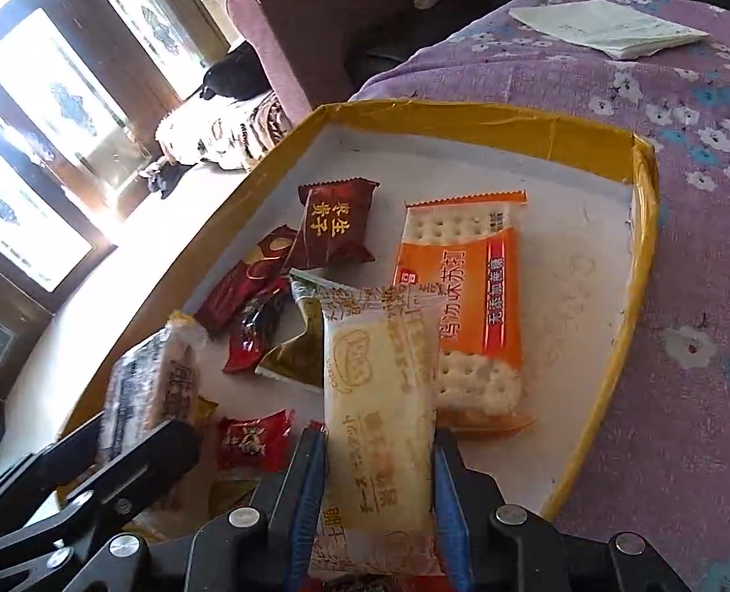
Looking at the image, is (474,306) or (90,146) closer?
(474,306)

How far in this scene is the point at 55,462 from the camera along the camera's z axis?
13.8 cm

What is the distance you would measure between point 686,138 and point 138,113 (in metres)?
3.223

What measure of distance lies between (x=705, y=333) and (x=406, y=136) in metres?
0.215

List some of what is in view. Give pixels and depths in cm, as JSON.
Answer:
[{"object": "orange cracker pack", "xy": [469, 304], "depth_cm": 16.0}, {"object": "pale biscuit pack", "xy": [380, 410], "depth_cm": 11.3}]

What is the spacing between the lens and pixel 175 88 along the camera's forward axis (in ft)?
8.580

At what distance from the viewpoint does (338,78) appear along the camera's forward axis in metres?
1.260

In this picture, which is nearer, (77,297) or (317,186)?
(317,186)

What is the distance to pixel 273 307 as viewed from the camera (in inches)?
8.40

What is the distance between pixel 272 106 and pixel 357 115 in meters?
1.369

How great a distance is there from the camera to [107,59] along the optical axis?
82.34 inches

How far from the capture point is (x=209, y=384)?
0.695 ft

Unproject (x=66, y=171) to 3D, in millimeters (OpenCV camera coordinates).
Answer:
(-2043, -916, 2142)

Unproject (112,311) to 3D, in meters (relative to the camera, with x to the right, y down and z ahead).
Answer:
(-1.410, 0.055, 1.954)

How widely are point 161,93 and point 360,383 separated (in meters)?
3.269

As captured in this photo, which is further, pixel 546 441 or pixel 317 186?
pixel 317 186

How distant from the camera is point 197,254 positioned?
244 mm

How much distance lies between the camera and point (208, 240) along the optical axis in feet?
0.810
